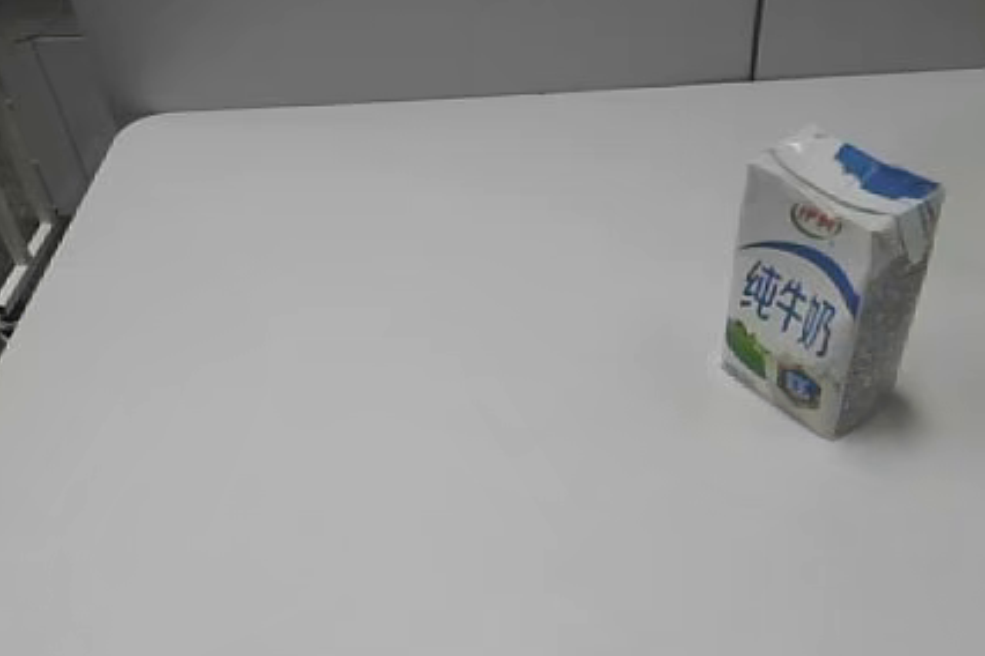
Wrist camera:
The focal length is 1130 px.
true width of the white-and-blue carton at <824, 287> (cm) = 7.0
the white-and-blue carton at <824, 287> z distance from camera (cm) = 42.5
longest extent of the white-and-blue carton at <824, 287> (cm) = 10.7
